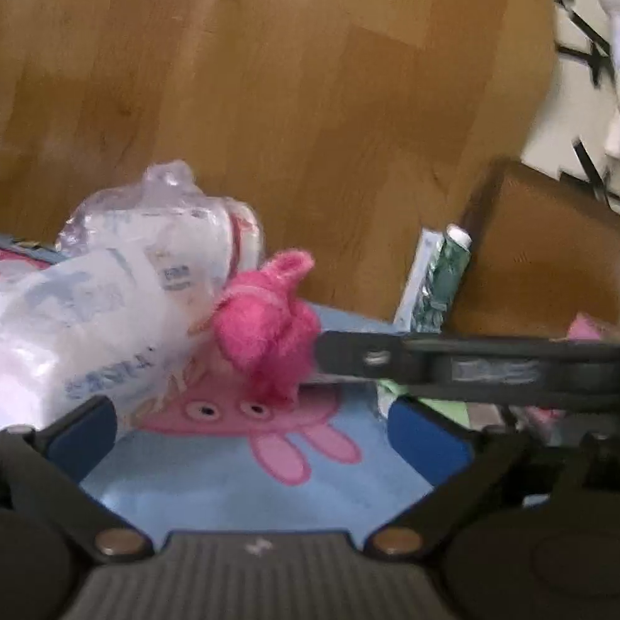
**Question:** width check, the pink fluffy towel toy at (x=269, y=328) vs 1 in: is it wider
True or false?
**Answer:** True

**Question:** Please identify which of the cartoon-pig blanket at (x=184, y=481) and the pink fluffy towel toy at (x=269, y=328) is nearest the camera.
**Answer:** Closer: the cartoon-pig blanket

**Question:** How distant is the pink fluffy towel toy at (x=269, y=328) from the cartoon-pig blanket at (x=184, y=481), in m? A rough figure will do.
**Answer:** Just about 0.09 m.

